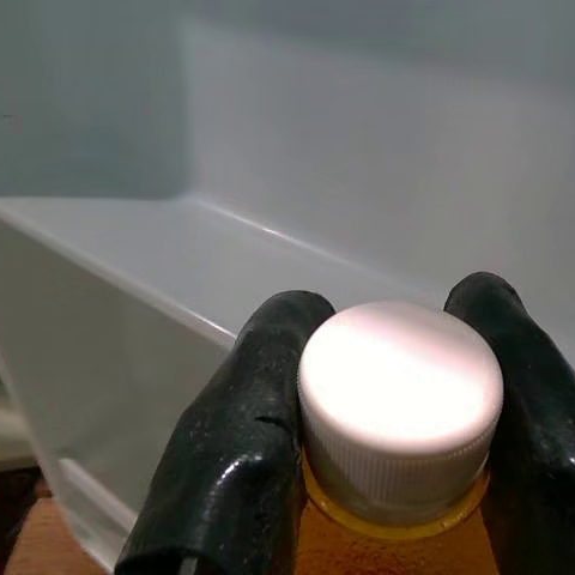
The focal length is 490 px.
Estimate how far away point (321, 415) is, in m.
0.061
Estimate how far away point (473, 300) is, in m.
0.087
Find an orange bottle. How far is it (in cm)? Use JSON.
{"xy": [397, 480], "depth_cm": 6.0}
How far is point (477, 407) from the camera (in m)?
0.061
